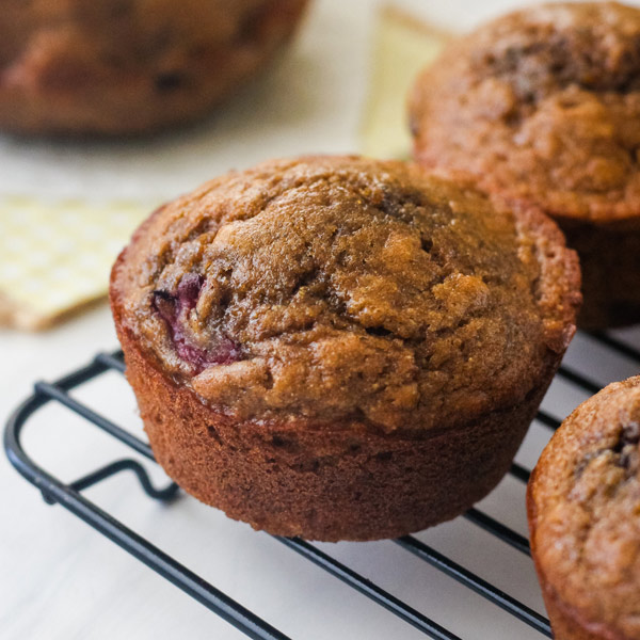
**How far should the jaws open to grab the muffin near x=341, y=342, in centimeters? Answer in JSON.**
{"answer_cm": 7}

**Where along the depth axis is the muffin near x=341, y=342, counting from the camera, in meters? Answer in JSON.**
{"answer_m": 0.19}

